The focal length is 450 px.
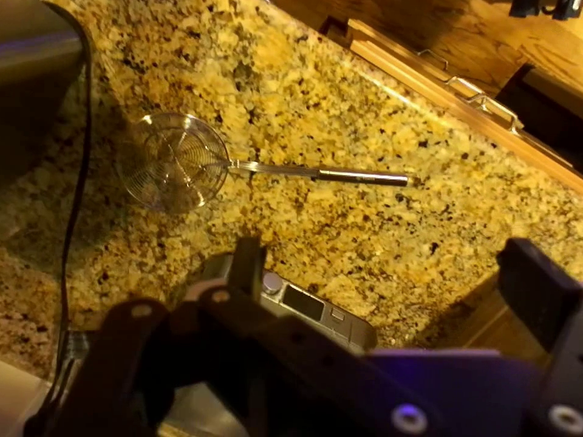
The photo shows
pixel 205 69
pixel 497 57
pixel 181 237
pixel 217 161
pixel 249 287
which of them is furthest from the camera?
pixel 497 57

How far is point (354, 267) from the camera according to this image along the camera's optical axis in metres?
0.68

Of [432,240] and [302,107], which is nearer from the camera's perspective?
[302,107]

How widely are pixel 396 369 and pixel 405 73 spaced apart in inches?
21.85

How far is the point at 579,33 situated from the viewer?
129.2 centimetres

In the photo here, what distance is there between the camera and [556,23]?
1.29m

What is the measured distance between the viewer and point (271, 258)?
687mm

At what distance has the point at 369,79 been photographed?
547 mm

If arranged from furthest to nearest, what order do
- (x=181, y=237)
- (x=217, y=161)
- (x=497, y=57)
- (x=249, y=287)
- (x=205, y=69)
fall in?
(x=497, y=57)
(x=181, y=237)
(x=217, y=161)
(x=205, y=69)
(x=249, y=287)

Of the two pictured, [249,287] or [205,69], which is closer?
[249,287]

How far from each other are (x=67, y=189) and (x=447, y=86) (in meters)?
0.58

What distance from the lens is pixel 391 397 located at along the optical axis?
7.3 cm

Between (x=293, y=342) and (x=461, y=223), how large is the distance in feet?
1.91

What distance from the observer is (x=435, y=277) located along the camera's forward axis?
668 mm

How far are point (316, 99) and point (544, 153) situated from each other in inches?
14.27

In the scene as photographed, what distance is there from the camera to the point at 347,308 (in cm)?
71.6

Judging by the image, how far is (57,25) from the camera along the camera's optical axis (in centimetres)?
52.7

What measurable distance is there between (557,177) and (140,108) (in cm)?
56.5

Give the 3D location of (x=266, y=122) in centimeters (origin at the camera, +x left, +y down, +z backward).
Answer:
(3.2, -12.6, -58.7)

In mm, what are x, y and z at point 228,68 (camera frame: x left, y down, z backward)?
(79, -189, -560)

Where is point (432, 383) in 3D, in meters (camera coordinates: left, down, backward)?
(-0.028, 0.033, -0.088)

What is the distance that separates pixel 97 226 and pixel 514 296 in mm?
665

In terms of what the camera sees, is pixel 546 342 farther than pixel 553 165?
No
